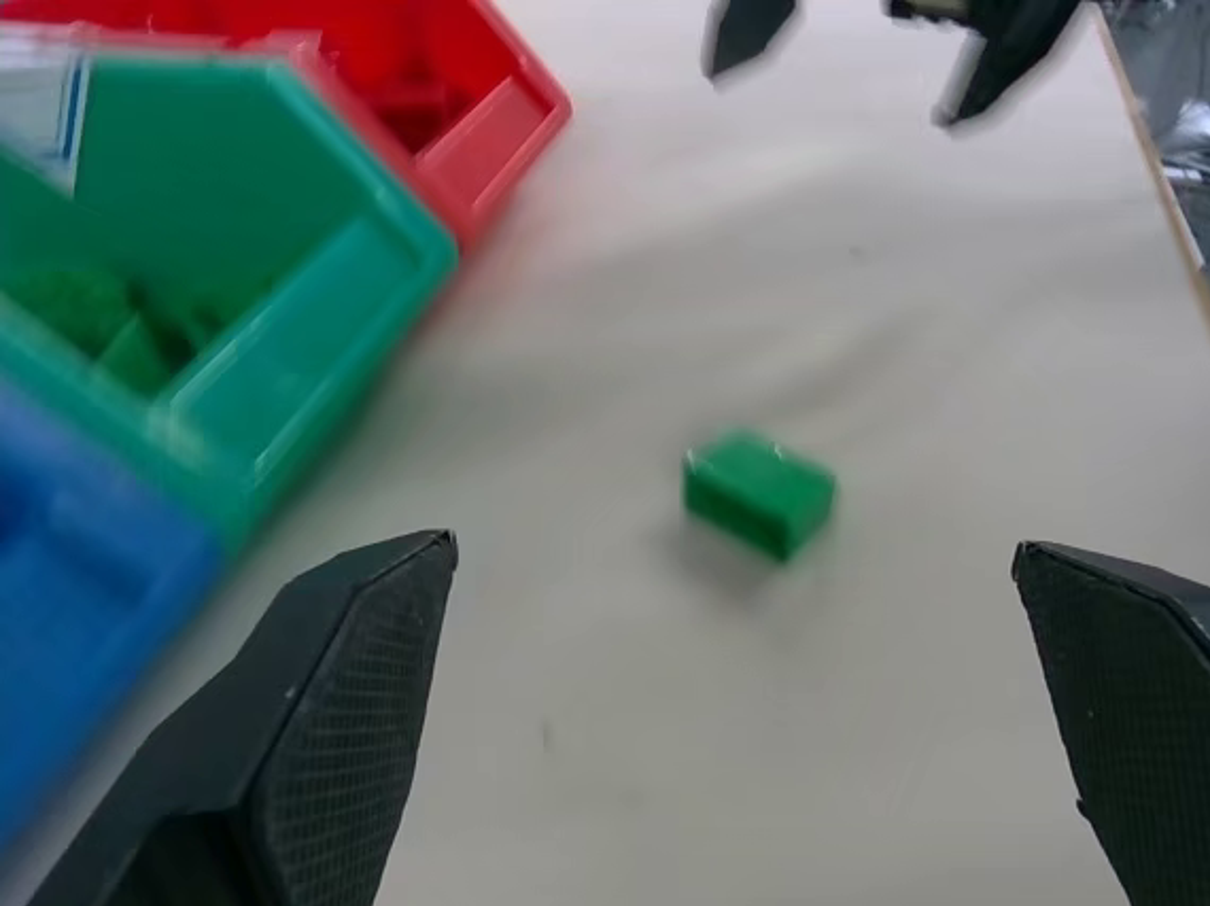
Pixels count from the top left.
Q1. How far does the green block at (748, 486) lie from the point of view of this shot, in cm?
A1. roughly 19.7 centimetres

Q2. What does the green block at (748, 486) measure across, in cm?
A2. roughly 2.5 centimetres

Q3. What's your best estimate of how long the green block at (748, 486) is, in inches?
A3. roughly 1.5 inches

